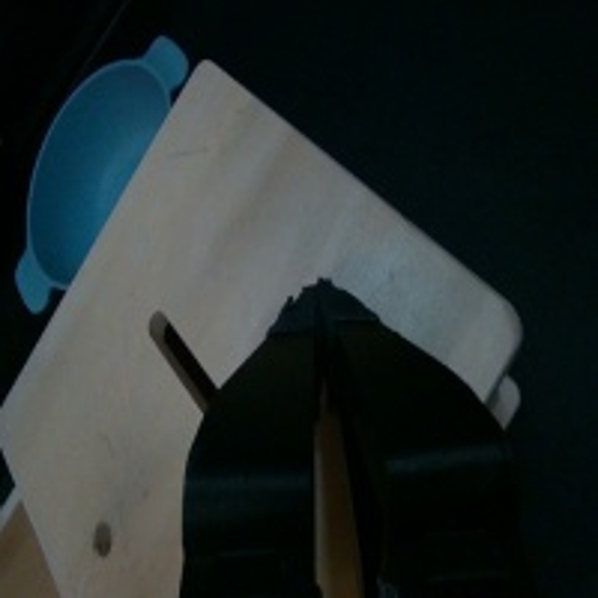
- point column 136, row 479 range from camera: 15.7 cm
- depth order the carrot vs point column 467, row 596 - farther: No carrot in view
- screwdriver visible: No
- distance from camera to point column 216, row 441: 7.9 cm
